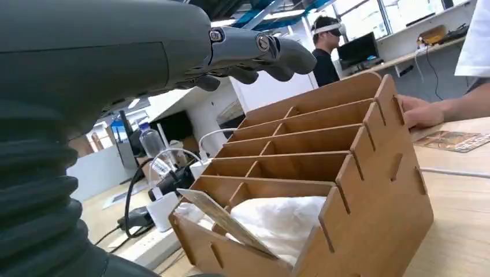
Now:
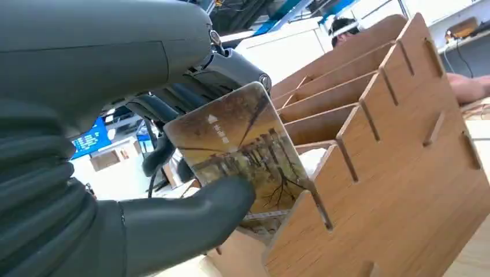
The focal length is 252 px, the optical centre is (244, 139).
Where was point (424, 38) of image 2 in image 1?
[393, 95]
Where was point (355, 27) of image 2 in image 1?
[337, 29]
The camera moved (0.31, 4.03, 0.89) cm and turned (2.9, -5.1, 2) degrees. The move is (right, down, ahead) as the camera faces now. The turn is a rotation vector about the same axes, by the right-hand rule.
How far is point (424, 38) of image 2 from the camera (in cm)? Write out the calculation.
Same point in image 1: (393, 95)
Lens distortion: small
Without the rotation = (393, 95) rotated by (-2.9, 5.1, -2) degrees = (422, 100)
Parallax in y = 100 - 38 = 62 px
Pixels from centre = 100 - 139 = -39 px
Depth = (focal length × move down - pixels from centre × move ahead) / parallax = (252 × 4.03 - (-39) × 0.89) / 62 = (1015.56 - (-34.71)) / 62 = 1050.27 / 62 = 16.9 cm
